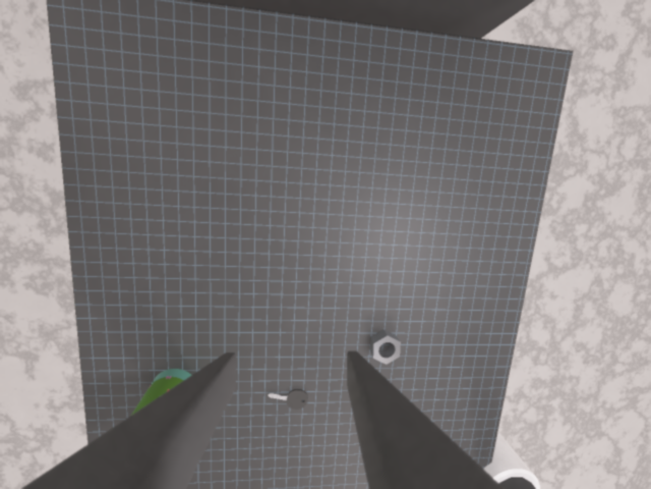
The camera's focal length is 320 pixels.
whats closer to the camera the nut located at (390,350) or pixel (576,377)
nut located at (390,350)
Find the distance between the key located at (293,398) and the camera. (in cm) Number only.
39.3
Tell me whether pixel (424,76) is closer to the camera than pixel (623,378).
yes
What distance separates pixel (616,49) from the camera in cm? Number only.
129.1
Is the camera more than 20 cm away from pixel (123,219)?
yes
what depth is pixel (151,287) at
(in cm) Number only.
34.8
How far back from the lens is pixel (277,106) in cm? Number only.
32.6
